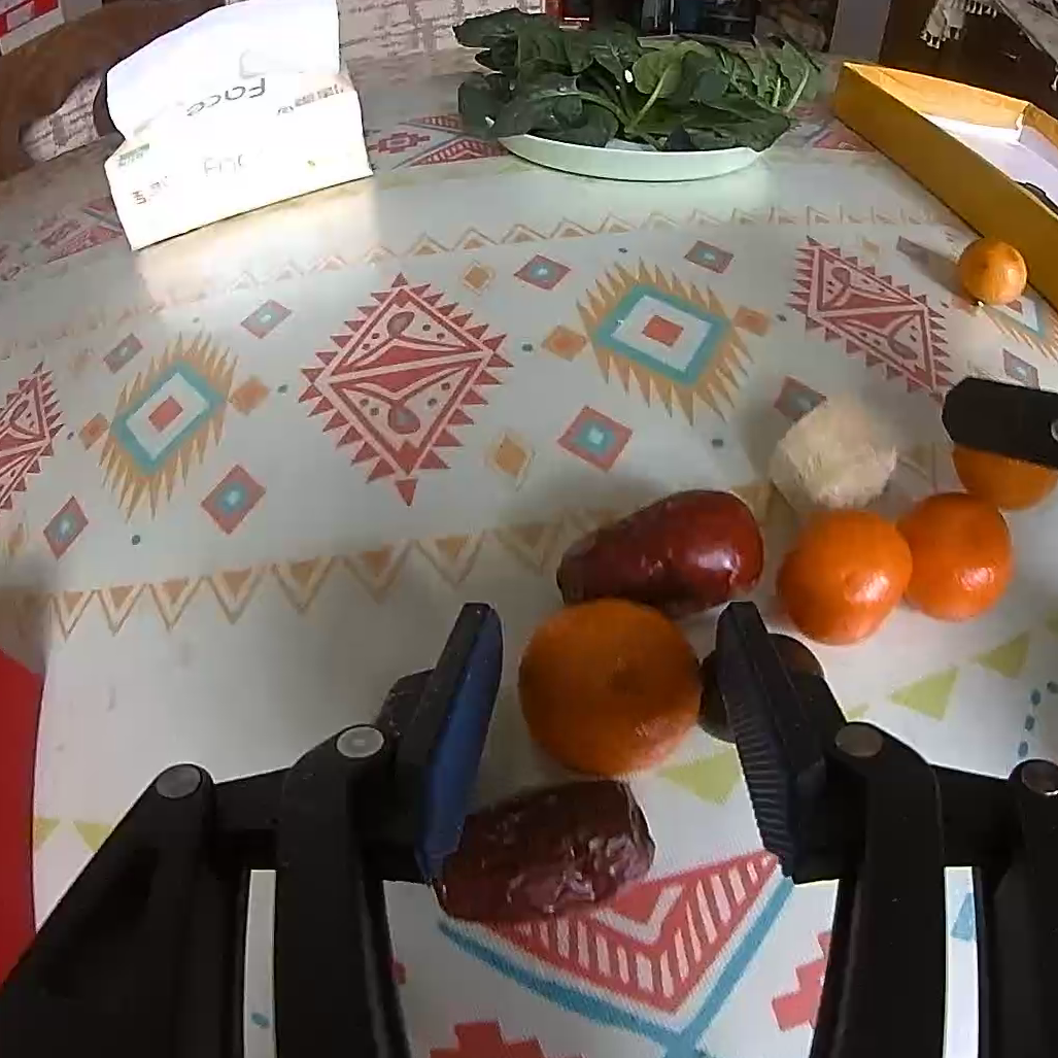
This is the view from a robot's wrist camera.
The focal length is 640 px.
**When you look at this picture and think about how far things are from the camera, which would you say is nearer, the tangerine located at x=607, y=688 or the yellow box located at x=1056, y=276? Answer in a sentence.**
Between the yellow box located at x=1056, y=276 and the tangerine located at x=607, y=688, the nearer to the camera turns out to be the tangerine.

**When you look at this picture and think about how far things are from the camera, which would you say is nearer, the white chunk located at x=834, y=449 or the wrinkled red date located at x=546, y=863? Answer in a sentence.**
Between the wrinkled red date located at x=546, y=863 and the white chunk located at x=834, y=449, the nearer to the camera turns out to be the wrinkled red date.

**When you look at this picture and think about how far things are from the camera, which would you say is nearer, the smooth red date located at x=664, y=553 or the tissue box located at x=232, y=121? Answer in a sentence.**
Between the tissue box located at x=232, y=121 and the smooth red date located at x=664, y=553, the nearer to the camera turns out to be the smooth red date.

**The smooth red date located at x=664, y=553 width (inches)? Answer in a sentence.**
To fit around the smooth red date located at x=664, y=553, the fingers should spread 1.0 in.

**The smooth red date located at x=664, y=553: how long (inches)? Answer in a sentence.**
At full length, the smooth red date located at x=664, y=553 measures close to 1.8 in.

